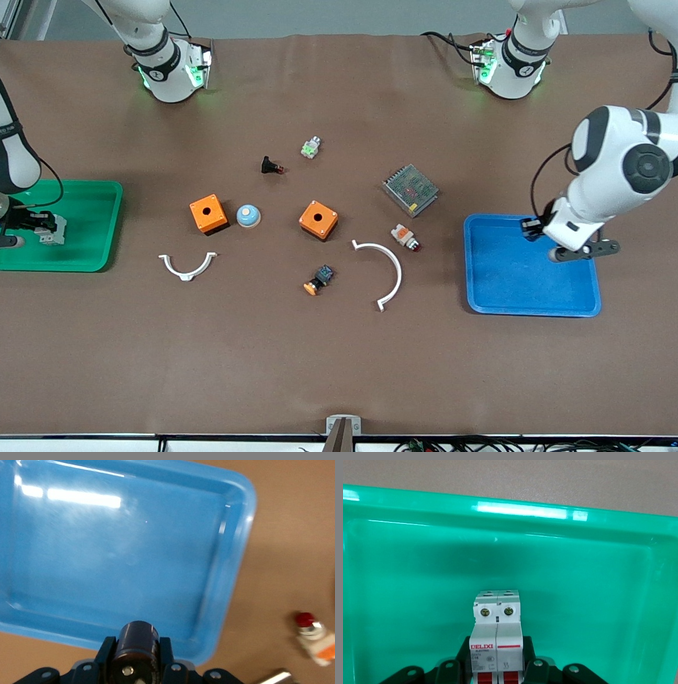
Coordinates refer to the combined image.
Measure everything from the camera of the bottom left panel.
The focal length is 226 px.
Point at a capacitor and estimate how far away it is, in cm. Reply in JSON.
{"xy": [135, 660], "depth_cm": 12.3}
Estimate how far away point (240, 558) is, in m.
0.29
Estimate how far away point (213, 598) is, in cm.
31.2
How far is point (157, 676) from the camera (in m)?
0.13
